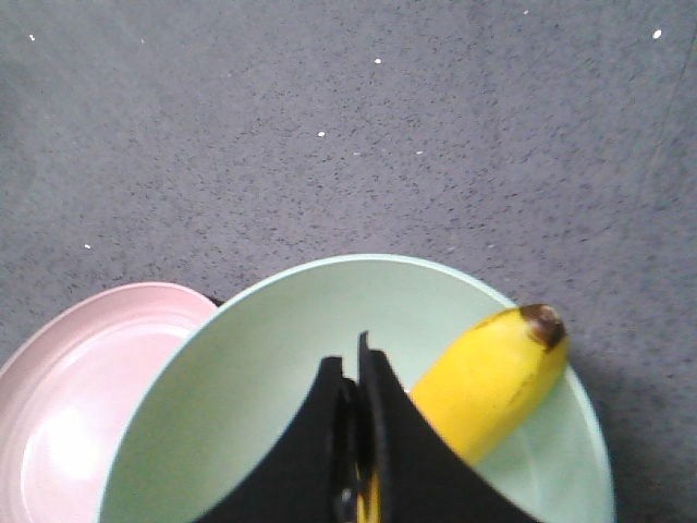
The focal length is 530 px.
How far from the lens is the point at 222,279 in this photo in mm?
404

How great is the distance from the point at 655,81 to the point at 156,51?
0.53 m

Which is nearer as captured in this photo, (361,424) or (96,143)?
(361,424)

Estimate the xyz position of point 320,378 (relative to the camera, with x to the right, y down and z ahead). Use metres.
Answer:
(-0.005, 0.024, 0.100)

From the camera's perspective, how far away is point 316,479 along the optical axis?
70 mm

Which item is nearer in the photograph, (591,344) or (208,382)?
(208,382)

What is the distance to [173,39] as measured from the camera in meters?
0.65

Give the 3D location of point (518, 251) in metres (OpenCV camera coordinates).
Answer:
(0.111, 0.001, 0.345)

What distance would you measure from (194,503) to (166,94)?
450 millimetres

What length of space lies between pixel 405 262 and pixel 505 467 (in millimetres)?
103

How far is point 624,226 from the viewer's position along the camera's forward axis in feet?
1.10

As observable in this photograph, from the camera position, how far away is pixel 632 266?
0.32 m

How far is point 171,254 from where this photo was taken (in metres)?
0.43

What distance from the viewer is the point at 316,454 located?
0.249 ft

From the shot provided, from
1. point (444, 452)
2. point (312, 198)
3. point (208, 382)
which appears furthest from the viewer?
point (312, 198)

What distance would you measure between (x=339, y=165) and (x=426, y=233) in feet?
0.35

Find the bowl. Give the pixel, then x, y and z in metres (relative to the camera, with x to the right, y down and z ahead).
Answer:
[251,380], at (-0.050, 0.070, 0.285)

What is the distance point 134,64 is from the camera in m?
0.64
